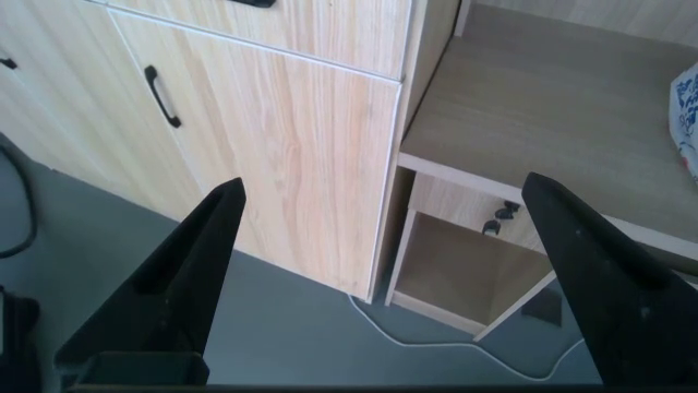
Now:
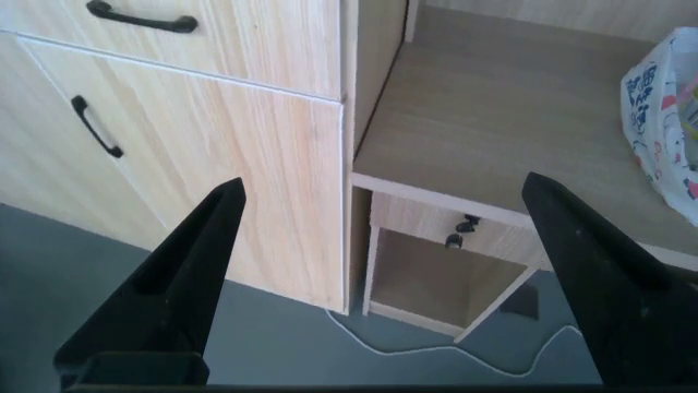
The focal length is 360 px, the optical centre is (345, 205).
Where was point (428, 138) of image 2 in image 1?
[473, 126]
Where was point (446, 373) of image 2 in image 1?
[464, 369]
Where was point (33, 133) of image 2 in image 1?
[100, 101]
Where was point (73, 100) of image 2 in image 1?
[146, 70]
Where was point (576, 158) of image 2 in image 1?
[620, 156]
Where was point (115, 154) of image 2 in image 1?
[174, 124]
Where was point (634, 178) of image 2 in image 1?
[679, 178]
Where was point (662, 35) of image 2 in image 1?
out of view
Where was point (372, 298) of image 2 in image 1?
[397, 288]
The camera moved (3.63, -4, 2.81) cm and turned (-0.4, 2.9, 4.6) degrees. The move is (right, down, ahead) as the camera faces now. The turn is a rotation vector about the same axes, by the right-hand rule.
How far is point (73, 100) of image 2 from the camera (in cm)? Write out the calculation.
In image 1: (146, 70)
Lens distortion: small
Without the rotation = (146, 70) rotated by (0.4, -2.9, -4.6) degrees = (110, 81)
Disparity in x = 110 - 73 = 37 px
Pixels from centre = 110 - 345 = -235 px
Depth = (focal length * move right - pixels from centre * move ahead) / disparity = (360 * 3.63 - (-235) * 2.81) / 37 = (1306.8 - (-660.35)) / 37 = 1967.15 / 37 = 53.2 cm
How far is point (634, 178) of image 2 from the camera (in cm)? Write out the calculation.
In image 1: (679, 178)
Lens distortion: small
Without the rotation = (679, 178) rotated by (0.4, -2.9, -4.6) degrees = (644, 152)
Disparity in y = 152 - 178 = -26 px
Pixels from centre = 152 - 205 = -53 px
Depth = (focal length * move down - pixels from centre * move ahead) / disparity = (360 * (-4) - (-53) * 2.81) / (-26) = (-1440 - (-148.93)) / (-26) = -1291.07 / (-26) = 49.7 cm
